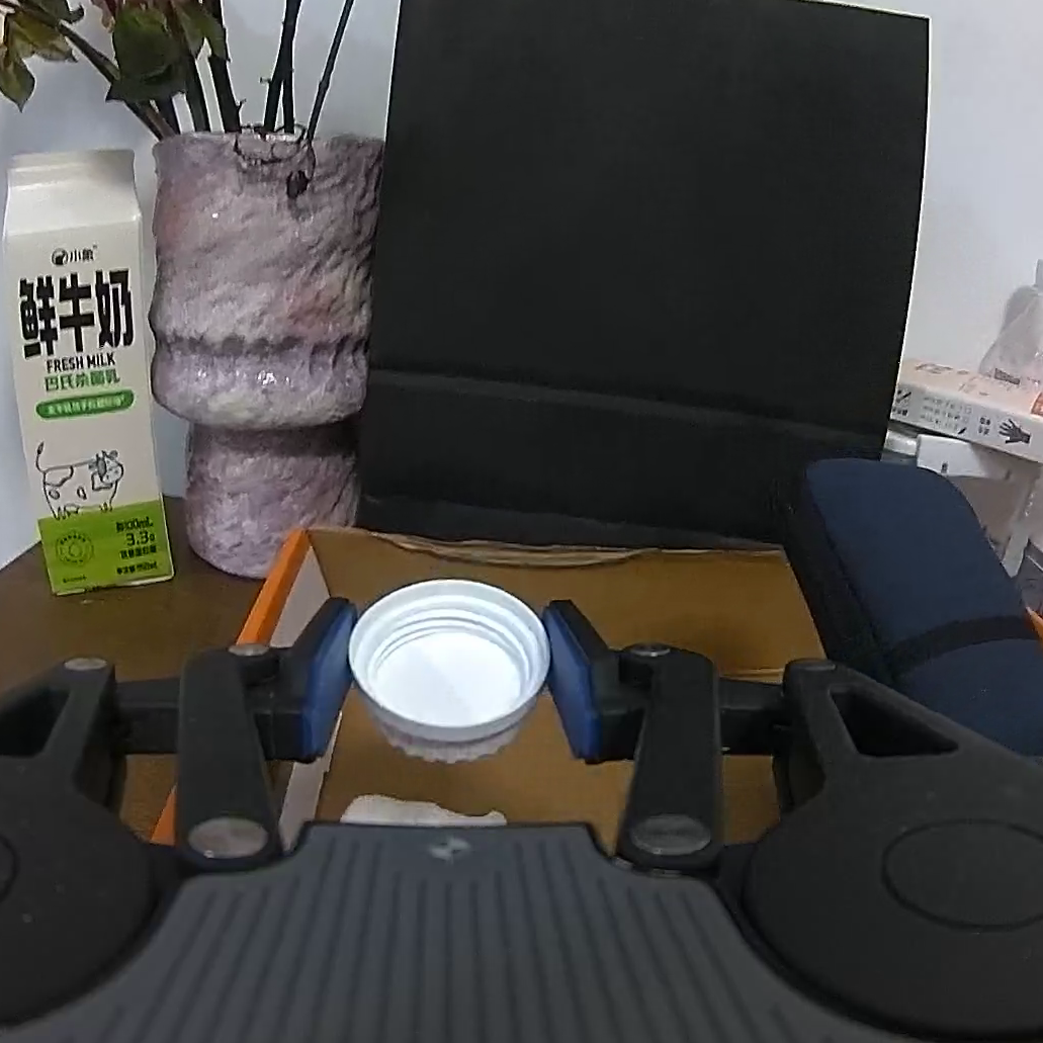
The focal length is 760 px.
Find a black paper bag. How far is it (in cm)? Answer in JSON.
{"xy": [648, 254], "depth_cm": 32.2}
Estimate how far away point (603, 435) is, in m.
0.348
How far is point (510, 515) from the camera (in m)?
0.367
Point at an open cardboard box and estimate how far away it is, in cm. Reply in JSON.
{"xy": [709, 598], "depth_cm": 32.4}
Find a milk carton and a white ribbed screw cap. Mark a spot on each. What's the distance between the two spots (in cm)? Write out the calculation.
Milk carton: at (82, 375), depth ≈ 34.3 cm
White ribbed screw cap: at (448, 659), depth ≈ 13.0 cm
Gap across the image ≈ 19.5 cm
Depth gap = 34.3 - 13.0 = 21.3 cm
Distance = √(gap across the image² + depth gap²) = √(19.5² + 21.3²) = 28.9 cm
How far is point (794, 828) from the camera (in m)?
0.057
